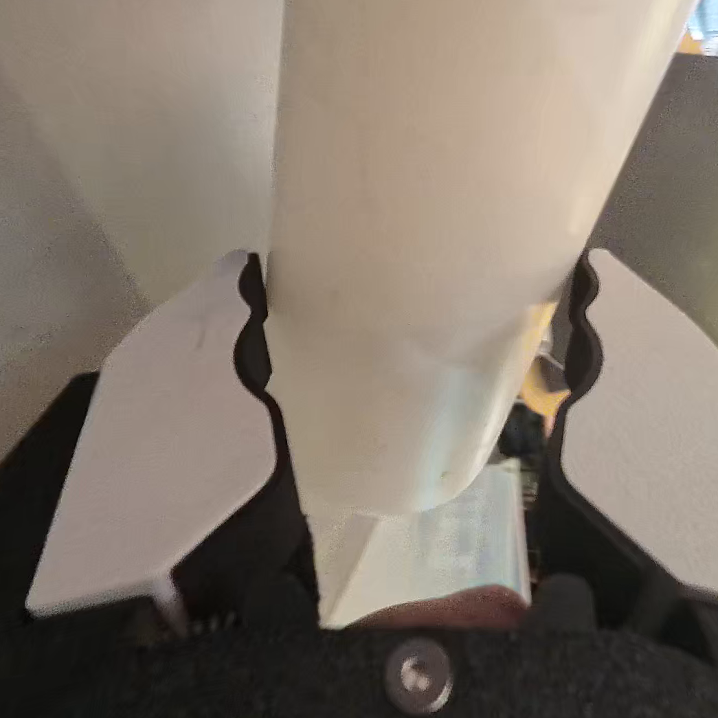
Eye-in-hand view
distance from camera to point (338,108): 87 mm
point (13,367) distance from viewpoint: 147 mm
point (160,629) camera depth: 68 mm
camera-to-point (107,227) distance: 176 mm
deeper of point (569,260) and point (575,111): point (569,260)
